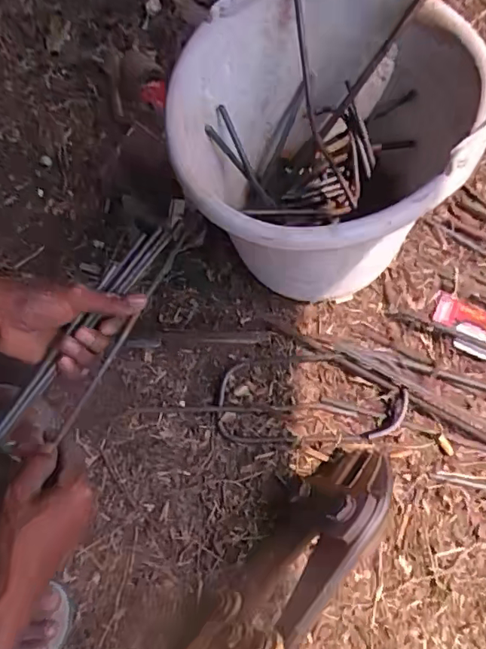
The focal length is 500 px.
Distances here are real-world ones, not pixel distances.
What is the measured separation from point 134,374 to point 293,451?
0.644 feet

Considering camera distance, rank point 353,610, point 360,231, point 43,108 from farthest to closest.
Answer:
point 43,108 > point 353,610 > point 360,231

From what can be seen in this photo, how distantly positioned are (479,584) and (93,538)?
1.279ft

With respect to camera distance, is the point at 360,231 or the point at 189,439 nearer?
the point at 360,231

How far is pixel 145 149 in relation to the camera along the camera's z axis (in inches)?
25.50

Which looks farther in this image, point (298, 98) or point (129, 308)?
point (298, 98)

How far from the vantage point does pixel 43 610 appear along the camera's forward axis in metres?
0.447

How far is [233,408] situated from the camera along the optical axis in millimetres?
535

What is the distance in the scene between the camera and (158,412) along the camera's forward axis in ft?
1.774

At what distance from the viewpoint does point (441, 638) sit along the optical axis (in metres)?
0.434

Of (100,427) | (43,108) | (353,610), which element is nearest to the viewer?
(353,610)

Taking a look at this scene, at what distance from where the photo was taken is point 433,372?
1.778ft

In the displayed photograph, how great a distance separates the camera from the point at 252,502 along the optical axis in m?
0.505

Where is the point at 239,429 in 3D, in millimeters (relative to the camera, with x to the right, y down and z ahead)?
(-4, 115, 532)

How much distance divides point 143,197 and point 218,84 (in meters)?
0.150

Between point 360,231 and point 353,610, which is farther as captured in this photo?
point 353,610

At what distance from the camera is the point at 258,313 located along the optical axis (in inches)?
22.74

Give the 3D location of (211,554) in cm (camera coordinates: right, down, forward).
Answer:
(-3.3, 23.5, 48.4)

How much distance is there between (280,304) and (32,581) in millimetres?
365

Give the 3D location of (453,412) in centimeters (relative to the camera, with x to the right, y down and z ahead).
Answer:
(22.2, 9.5, 51.3)

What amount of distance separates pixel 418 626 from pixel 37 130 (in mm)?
721

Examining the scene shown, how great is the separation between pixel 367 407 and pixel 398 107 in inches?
12.17

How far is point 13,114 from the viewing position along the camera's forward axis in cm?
68.9
